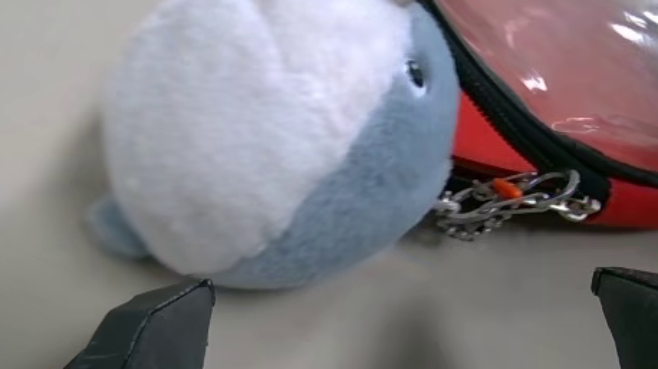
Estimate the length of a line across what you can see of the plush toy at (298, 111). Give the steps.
True span ~ 7.0 cm
Edge pixels: (104, 133), (458, 93)
Apparent span = sqrt((458 - 104)**2 + (133 - 93)**2) = 356 px
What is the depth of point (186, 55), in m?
0.10
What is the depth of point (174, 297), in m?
0.09
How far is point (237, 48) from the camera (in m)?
0.10
